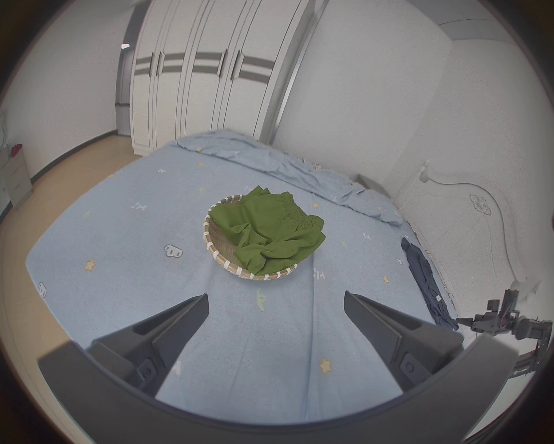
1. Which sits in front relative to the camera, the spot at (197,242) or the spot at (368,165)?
the spot at (197,242)
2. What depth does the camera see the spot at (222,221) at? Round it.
34 cm
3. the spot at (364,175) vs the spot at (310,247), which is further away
the spot at (364,175)
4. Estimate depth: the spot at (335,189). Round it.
85 cm
